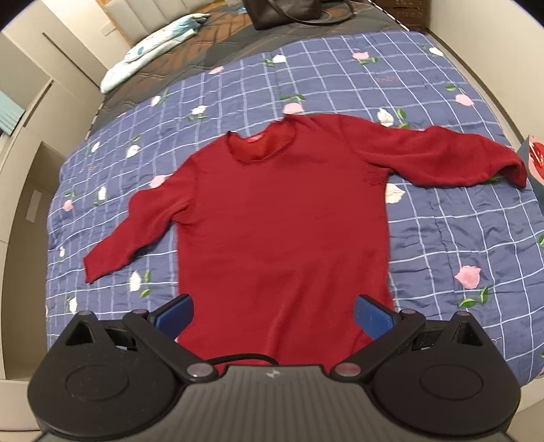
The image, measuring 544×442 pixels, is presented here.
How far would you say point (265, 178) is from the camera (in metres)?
0.48

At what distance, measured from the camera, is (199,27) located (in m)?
0.95

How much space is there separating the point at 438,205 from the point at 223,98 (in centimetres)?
57.5

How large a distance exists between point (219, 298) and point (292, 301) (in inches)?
5.23

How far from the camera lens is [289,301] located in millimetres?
384

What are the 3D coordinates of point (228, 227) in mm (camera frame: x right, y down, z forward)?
(-86, -14, 467)

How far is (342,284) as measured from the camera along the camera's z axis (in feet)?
1.22

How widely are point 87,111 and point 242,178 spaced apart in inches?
69.80

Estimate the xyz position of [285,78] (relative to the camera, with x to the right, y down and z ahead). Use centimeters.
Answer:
(2.9, -40.7, 56.0)

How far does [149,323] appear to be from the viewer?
0.08 meters

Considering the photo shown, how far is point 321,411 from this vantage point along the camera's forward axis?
45 millimetres

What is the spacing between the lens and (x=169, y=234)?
1.694 ft

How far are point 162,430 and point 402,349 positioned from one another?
0.07 m

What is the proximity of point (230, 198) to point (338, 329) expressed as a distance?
31.5cm

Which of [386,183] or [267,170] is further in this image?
[267,170]

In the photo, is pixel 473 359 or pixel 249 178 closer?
pixel 473 359

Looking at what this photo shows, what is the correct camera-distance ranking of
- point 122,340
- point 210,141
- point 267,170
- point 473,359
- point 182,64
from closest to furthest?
point 473,359
point 122,340
point 267,170
point 210,141
point 182,64

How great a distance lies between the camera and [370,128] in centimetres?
44.5

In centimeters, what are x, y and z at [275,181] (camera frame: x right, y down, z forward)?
(0.3, -10.3, 46.8)

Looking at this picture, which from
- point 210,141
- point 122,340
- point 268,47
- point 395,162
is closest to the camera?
point 122,340

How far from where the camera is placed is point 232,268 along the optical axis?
43.7cm

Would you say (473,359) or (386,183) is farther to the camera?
(386,183)

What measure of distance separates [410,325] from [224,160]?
0.52 meters
